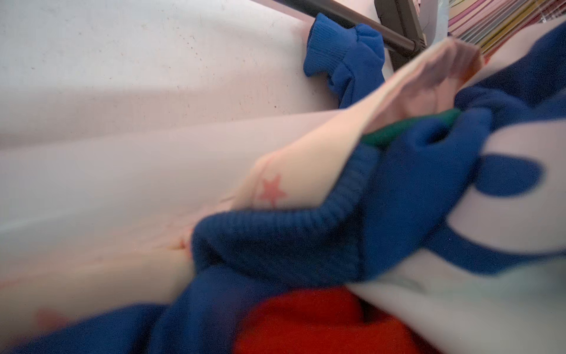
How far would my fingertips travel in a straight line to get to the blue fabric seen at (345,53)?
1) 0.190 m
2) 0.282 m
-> 1) 0.190 m
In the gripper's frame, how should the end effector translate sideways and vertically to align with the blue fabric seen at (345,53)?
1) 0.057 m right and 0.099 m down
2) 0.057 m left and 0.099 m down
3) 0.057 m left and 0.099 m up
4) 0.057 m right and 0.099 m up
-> 4) 0.057 m right and 0.099 m up
